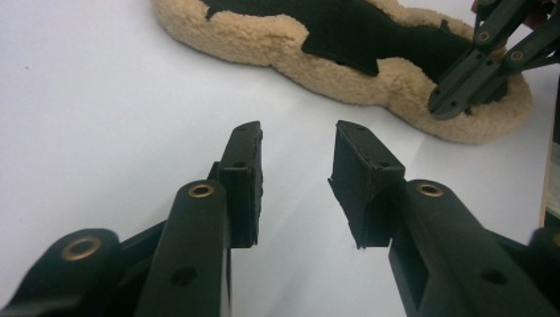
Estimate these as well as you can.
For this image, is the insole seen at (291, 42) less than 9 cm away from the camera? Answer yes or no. No.
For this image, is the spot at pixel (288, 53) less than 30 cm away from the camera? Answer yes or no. Yes.
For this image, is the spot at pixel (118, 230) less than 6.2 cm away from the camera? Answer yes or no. No.
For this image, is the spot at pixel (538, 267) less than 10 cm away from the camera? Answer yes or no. Yes.
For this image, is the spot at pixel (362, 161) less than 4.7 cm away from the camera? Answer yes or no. No.
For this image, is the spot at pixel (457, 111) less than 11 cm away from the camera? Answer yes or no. No.
